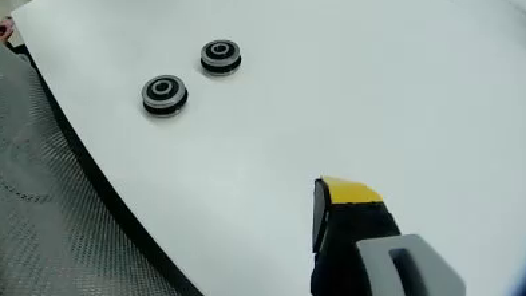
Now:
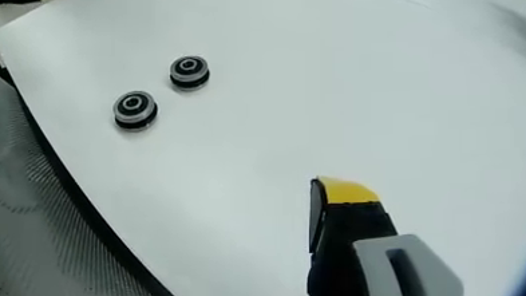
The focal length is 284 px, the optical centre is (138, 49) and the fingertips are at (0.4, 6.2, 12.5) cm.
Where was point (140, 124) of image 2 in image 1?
[169, 110]
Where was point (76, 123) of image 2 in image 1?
[102, 108]
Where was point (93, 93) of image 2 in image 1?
[118, 76]
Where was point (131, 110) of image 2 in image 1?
[161, 95]
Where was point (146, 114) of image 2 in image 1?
[176, 100]
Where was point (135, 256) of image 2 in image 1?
[160, 247]
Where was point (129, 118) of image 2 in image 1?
[158, 103]
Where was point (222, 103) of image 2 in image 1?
[252, 91]
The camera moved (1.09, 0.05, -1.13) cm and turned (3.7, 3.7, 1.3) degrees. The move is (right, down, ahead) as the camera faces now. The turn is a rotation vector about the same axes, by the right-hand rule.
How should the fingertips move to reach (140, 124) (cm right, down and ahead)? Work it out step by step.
Same point in image 1: (169, 110)
Lens distortion: too large to triangulate
Estimated depth ≈ 26.8 cm
Right of the camera = (x − centre x) × depth / focal length = (140 − 138) × 26.8 / 284 = 0.2 cm
Down from the camera = (y − centre y) × depth / focal length = (124 − 49) × 26.8 / 284 = 7.1 cm
From the fingertips = (right, down, depth) − fingertips = (0.2, 7.1, 26.8) − (0.4, 6.2, 12.5) = (-0.2, 0.9, 14.3) cm
If I closed now, would that point be between the fingertips? no
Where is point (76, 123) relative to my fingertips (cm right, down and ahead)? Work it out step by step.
Same point in image 1: (102, 108)
Lens distortion: small
Corrected for the turn = (102, 108) rotated by (-3.7, -3.7, -1.3) degrees = (84, 129)
Parallax in x = 84 − 76 = 8 px, too small to triangulate
Estimated depth ≈ 30.0 cm
Right of the camera ≈ -6.8 cm
Down from the camera ≈ 8.2 cm
From the fingertips = (right, down, depth) − fingertips = (-6.8, 8.2, 30.0) − (0.4, 6.2, 12.5) = (-7.2, 2.0, 17.5) cm
If I closed now, would that point be between the fingertips? no
